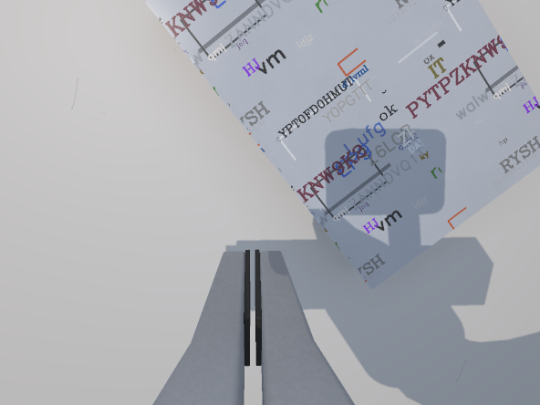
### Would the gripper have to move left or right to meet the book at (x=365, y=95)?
right

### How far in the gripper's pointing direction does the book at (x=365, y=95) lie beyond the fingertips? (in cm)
11.9

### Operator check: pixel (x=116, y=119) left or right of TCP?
left

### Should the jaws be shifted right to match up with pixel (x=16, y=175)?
No.

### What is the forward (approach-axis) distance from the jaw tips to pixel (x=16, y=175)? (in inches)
5.0

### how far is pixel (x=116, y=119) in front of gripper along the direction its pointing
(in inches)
5.4

